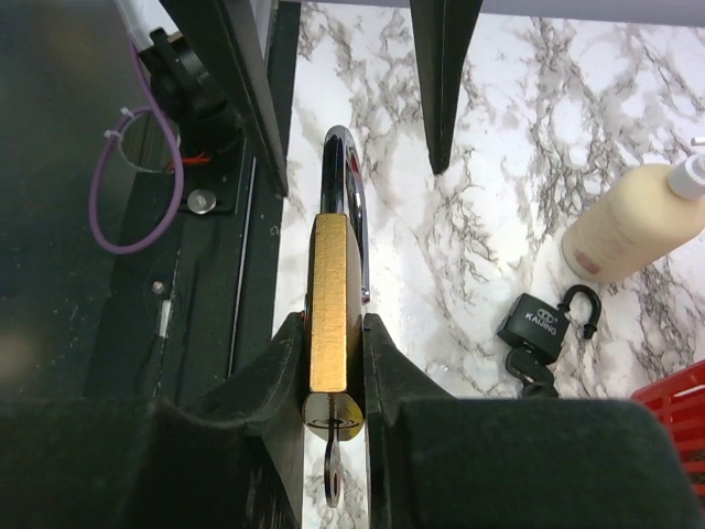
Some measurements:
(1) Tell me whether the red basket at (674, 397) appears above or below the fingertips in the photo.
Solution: below
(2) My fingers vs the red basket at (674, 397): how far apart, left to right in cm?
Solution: 25.8 to the right
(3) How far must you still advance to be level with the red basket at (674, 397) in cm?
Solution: 5.5
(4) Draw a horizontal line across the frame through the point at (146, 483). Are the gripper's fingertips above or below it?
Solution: above
